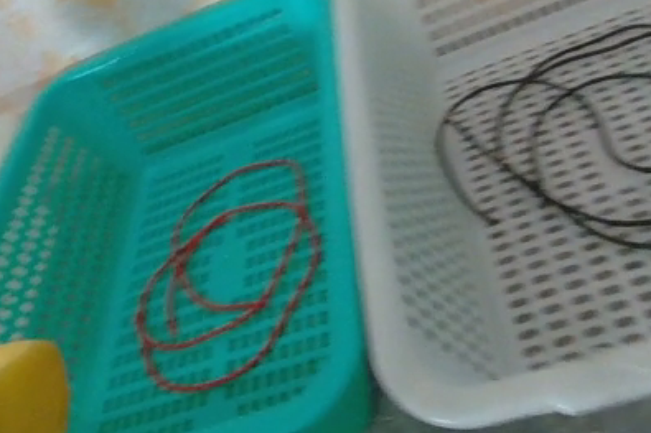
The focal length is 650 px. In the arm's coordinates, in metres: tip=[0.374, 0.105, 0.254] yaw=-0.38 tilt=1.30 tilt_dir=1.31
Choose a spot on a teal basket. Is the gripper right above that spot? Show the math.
Teal basket: pixel (341, 237)
Spot straight below the gripper: below the image
Error right in the image: about -0.076 m
Error up in the image: about 0.137 m
Image right, in the arm's axes = (cos(yaw), sin(yaw)) = (cos(-0.38), sin(-0.38)) = (0.929, -0.371)
Image up, in the arm's axes = (-sin(yaw), cos(yaw)) = (0.371, 0.929)
Move = error right * image right + error up * image up = -0.076 * (0.929, -0.371) + 0.137 * (0.371, 0.929) = (-0.020, 0.155) m
Goal = tip + move = (0.374, 0.105) + (-0.020, 0.155) = (0.354, 0.260) m
Distance to move = sqrt((-0.020)^2 + 0.155^2) = 0.156 m
Lined up (within 0.02 m)? 0.156 >= 0.02, so no
